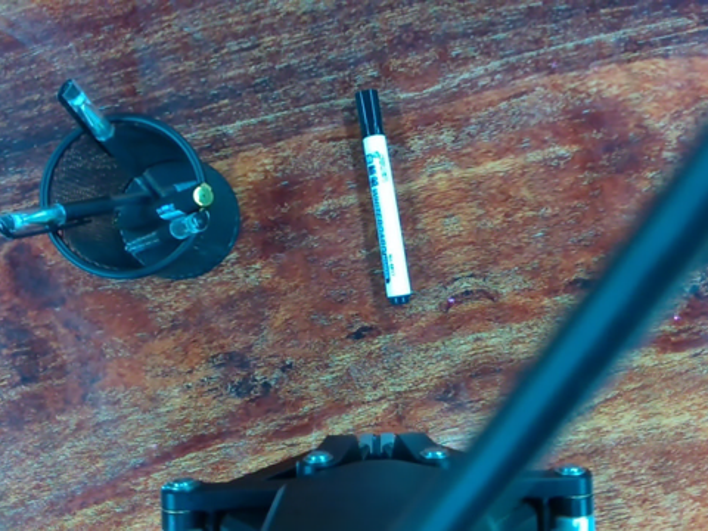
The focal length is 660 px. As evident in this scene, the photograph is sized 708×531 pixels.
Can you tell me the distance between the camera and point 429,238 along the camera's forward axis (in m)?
0.455

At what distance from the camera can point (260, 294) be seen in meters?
0.463

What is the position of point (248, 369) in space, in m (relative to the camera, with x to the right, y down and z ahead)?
(-0.072, 0.071, 0.460)

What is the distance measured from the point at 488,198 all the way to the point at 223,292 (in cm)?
19.4

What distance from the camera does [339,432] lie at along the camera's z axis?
1.487ft

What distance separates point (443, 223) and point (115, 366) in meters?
0.246

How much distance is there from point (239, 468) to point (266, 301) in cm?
11.5

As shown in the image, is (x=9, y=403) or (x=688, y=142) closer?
(x=688, y=142)

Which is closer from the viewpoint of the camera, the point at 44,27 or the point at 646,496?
the point at 646,496

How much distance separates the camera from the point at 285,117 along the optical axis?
1.532ft

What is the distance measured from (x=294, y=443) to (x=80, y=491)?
15.1 centimetres

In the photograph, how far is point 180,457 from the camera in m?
0.461

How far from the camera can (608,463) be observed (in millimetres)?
438

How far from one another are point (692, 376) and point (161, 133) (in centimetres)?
36.8

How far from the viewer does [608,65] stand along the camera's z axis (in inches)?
17.75

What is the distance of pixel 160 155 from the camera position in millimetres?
398

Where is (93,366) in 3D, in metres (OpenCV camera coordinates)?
(-0.179, 0.070, 0.469)

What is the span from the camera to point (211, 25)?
0.473 metres

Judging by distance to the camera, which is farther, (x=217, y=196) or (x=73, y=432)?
(x=73, y=432)

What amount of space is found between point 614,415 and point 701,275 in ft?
0.363

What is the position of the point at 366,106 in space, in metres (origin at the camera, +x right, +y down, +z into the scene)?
(0.008, -0.106, 0.449)
